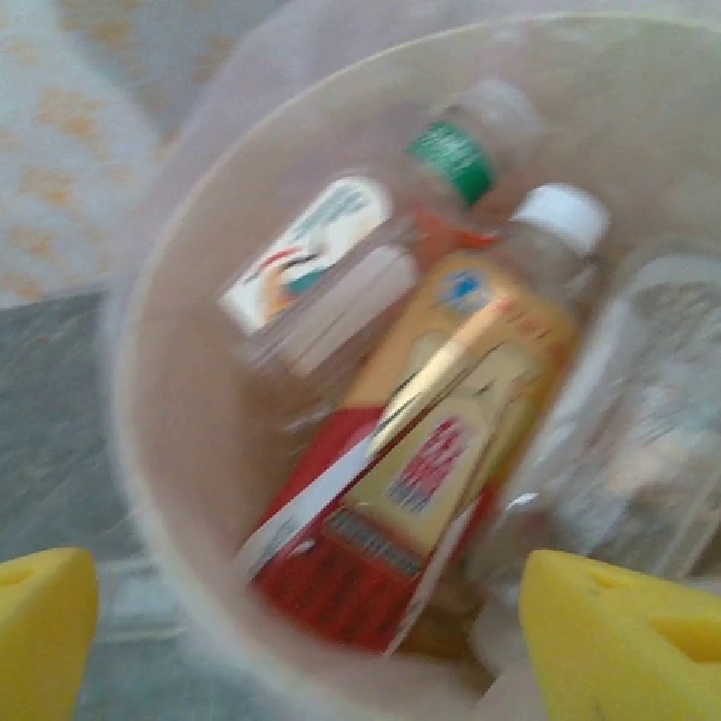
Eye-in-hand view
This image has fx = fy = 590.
- sideways move to the green label: right 0.056m
- the green label forward separation from fingertips along the approach axis: 0.189m
- the bin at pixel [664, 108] sideways correction: right 0.143m
- the bin depth along approach from the jaw tips: 0.185m
- Aim at the bin image vertical direction: up
